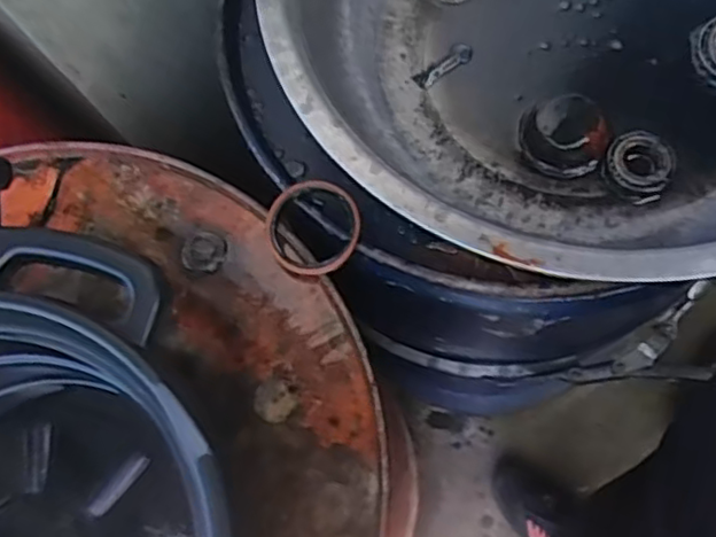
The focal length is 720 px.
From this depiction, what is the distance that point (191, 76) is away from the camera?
89.8 cm

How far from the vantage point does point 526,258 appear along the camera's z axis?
1.409 feet

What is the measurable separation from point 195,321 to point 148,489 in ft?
0.432

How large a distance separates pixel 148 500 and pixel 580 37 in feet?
1.729

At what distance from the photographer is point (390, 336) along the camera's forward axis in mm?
851

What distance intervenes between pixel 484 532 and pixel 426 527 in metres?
0.107

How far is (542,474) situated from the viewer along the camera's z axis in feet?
4.362

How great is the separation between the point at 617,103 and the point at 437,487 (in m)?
0.909

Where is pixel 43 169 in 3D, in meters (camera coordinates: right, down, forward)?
(-0.274, -0.087, 0.642)

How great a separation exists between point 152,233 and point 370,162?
0.241 m

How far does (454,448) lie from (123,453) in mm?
882

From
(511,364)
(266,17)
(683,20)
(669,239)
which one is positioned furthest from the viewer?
(511,364)

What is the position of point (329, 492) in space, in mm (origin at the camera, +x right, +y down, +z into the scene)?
(-21, 167, 539)

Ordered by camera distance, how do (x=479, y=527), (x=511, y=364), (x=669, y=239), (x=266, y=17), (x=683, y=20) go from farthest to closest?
(x=479, y=527), (x=511, y=364), (x=683, y=20), (x=669, y=239), (x=266, y=17)

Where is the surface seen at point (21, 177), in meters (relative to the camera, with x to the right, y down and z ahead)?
(-0.292, -0.079, 0.640)

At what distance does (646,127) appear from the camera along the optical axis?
0.582 m

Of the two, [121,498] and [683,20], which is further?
[683,20]

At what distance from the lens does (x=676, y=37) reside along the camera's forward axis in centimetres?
61.7

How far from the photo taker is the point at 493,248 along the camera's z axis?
1.418 feet

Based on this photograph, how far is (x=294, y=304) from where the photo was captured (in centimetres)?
58.1

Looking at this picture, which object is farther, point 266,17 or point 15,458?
point 15,458

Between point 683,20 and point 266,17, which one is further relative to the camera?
point 683,20

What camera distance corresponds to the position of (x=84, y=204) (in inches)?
24.79
